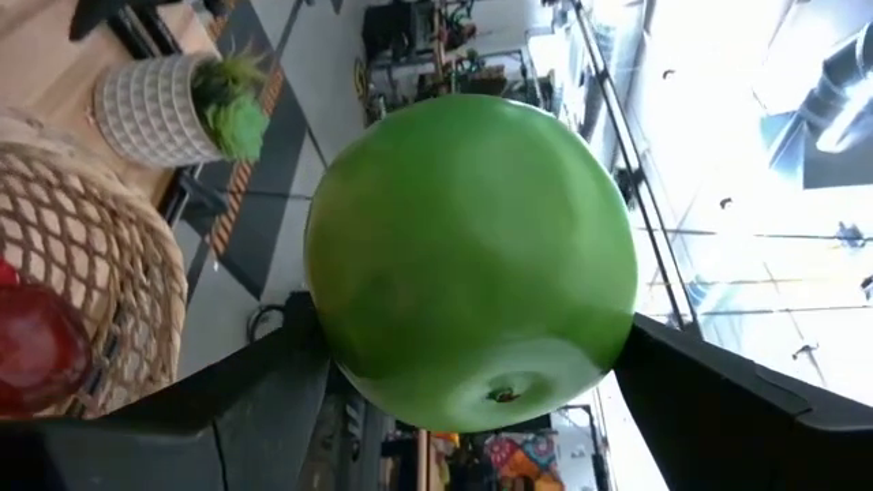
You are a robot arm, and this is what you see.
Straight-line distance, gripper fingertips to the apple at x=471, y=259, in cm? 3.6 centimeters
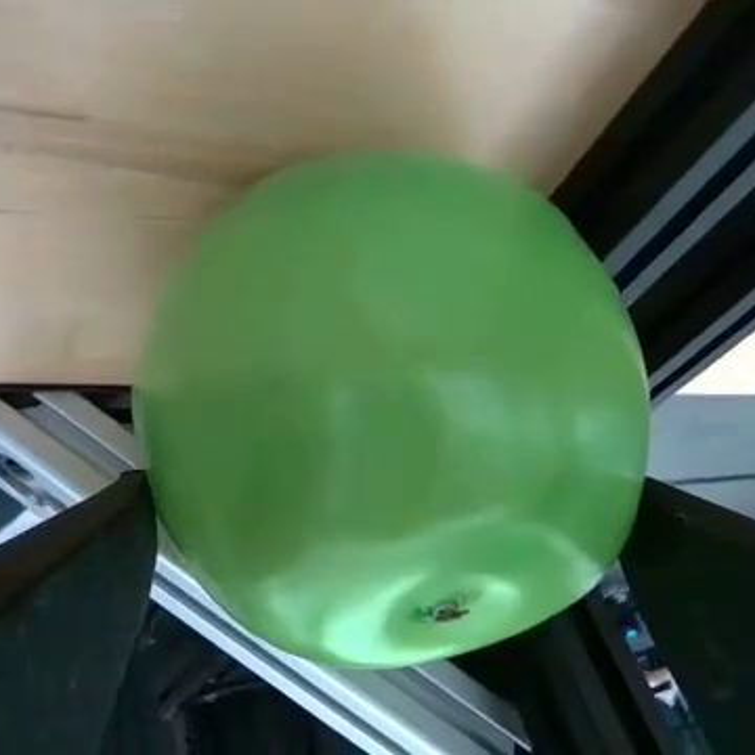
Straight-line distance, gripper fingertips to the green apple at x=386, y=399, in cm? 3.6 centimeters
